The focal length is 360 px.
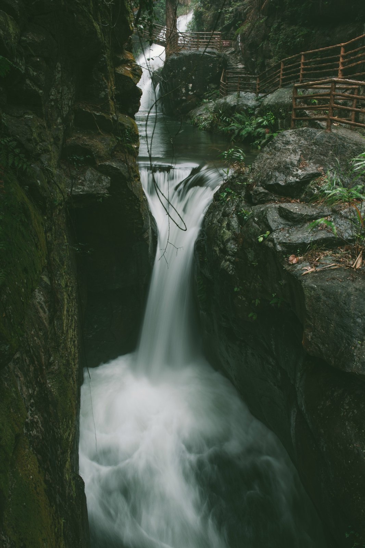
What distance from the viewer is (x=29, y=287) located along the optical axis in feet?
9.43

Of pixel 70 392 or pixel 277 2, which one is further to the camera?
pixel 277 2

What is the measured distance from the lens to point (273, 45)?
52.4 ft

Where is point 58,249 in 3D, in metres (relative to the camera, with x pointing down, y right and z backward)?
(-0.28, -1.43, -4.21)

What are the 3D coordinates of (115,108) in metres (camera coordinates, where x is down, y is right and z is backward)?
(-2.58, -1.04, -5.69)

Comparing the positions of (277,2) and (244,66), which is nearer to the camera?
(277,2)

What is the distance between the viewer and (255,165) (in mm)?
5969

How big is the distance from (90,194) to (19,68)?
192 cm

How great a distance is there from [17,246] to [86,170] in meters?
2.76

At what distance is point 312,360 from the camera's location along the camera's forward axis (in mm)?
3990

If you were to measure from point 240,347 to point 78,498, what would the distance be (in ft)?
9.74

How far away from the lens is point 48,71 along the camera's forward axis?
4070 millimetres

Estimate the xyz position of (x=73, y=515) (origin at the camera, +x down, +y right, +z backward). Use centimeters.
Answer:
(223, -100, -337)

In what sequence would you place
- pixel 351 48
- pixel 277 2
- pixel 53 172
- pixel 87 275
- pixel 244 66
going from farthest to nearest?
pixel 244 66
pixel 277 2
pixel 351 48
pixel 87 275
pixel 53 172

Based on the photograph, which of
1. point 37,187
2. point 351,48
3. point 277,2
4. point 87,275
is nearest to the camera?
point 37,187

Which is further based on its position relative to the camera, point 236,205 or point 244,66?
point 244,66

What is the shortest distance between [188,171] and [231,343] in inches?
178

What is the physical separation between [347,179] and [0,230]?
15.0 ft

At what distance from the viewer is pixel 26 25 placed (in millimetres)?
3781

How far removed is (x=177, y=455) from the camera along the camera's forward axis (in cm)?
541

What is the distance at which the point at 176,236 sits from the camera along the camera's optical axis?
7.25 m

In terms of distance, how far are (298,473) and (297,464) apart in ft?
0.51

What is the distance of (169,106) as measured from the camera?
21.2m
